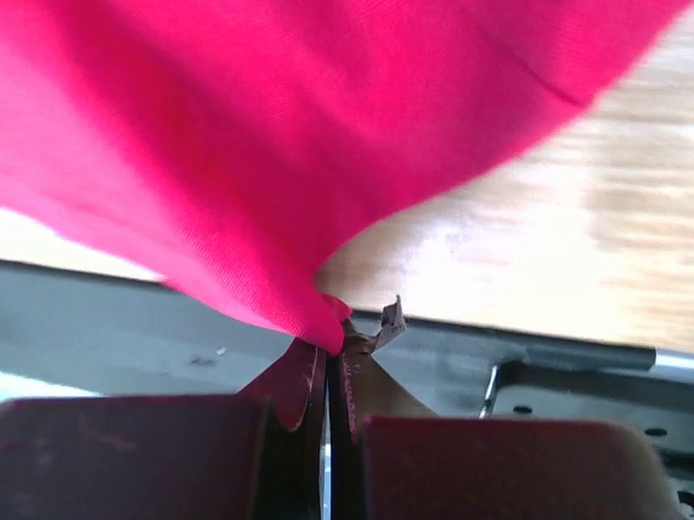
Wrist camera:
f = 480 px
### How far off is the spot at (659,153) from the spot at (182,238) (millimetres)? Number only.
108

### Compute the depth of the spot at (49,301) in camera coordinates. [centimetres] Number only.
20.4

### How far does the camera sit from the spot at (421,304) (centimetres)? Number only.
14.8

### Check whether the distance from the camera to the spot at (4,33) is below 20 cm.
yes

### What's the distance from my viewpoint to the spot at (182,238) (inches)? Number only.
4.7

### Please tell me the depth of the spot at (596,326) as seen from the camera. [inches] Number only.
5.4

